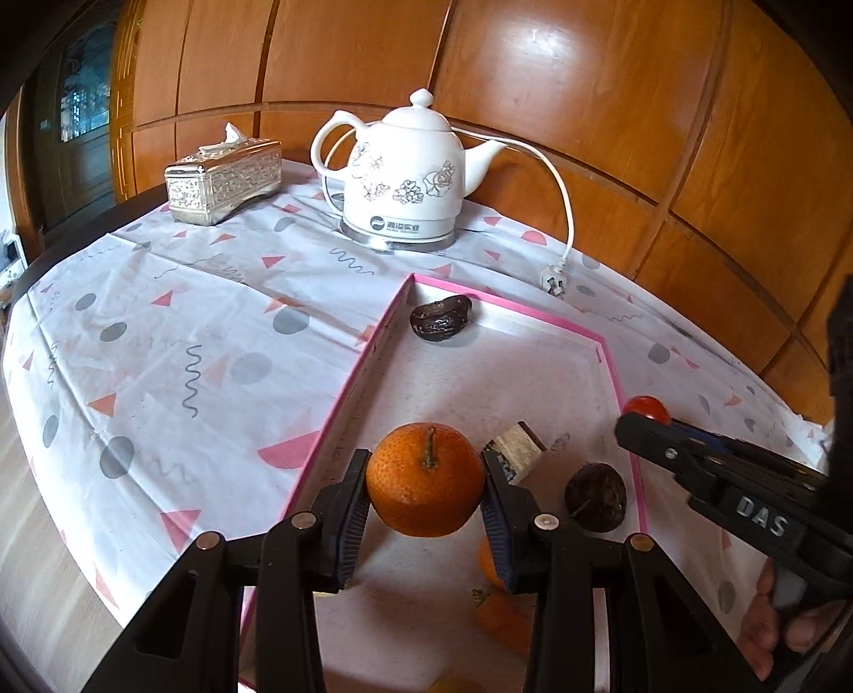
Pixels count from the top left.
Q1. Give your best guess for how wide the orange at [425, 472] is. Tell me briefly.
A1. Just about 0.038 metres.

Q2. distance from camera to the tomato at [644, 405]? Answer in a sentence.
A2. It's 0.145 metres away.

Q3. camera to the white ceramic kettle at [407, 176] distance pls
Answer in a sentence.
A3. I'd say 0.302 metres.

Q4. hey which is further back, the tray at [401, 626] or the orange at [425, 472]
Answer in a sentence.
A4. I'd go with the tray.

